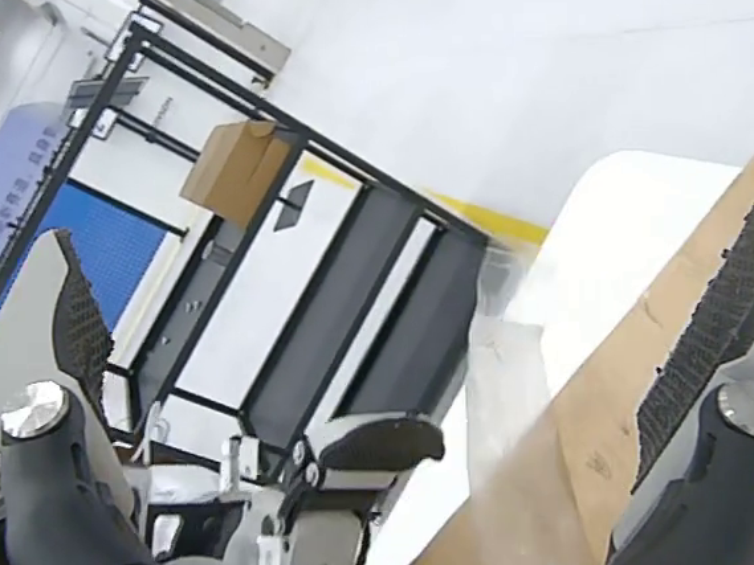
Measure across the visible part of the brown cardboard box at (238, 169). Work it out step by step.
True span ~ 21.2 cm
Opposite edges: (216, 213), (263, 122)
Span in the image = sqrt((263 - 216)**2 + (213 - 122)**2) = 102 px
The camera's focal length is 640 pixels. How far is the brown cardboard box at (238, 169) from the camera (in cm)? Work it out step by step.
Depth = focal length * true span / span in the image = 640 * 21.2 / 102 = 133.0 cm
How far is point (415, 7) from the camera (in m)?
2.996
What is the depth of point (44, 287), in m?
0.101
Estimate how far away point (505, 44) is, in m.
2.160
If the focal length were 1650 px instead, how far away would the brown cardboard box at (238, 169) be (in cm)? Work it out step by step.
Depth = focal length * true span / span in the image = 1650 * 21.2 / 102 = 342.9 cm
